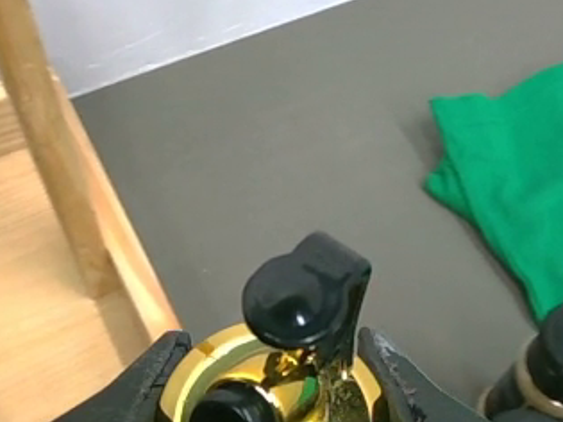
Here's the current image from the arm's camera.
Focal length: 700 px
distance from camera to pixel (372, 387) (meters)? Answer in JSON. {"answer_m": 0.111}
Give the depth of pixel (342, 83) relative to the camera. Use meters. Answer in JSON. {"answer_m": 0.510}
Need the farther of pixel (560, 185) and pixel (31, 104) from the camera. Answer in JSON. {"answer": "pixel (560, 185)"}
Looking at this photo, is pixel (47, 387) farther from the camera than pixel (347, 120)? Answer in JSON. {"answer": false}
